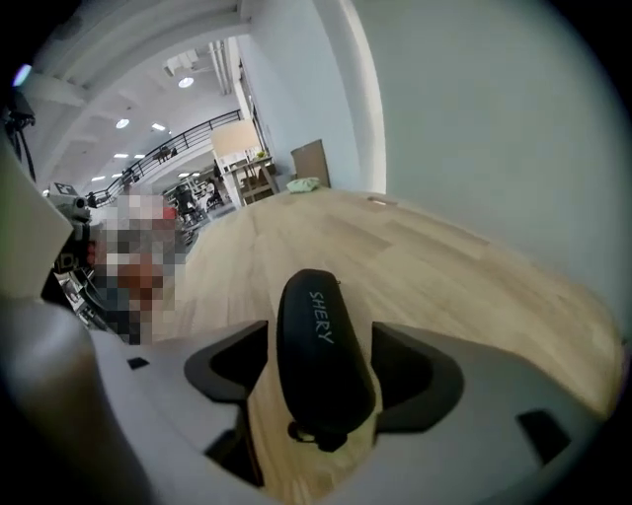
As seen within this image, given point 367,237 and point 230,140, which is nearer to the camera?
point 367,237

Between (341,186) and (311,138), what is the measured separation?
0.398 m

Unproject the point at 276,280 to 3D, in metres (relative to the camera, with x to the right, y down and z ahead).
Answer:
(-0.068, 0.050, 0.249)

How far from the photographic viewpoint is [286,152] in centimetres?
135.9

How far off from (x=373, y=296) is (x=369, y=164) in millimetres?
581

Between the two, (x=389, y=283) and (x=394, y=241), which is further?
(x=394, y=241)

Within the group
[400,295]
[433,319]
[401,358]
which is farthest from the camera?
[400,295]

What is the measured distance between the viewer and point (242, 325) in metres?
0.091

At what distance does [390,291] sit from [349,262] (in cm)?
8.4

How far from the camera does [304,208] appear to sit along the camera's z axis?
518 millimetres

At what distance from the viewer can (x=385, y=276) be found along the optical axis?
0.672 ft

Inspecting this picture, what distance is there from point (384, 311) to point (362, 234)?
0.178 meters

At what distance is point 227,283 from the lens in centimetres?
27.0

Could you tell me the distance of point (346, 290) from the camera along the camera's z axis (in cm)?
20.2

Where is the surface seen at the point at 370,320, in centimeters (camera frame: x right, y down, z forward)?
(6.3, 8.0, 15.9)

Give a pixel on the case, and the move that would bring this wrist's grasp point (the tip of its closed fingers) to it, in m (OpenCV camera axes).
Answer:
(321,345), offset (0.010, 0.008, -0.020)

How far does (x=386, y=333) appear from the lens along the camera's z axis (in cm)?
8.1

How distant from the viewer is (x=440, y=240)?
23.3 centimetres
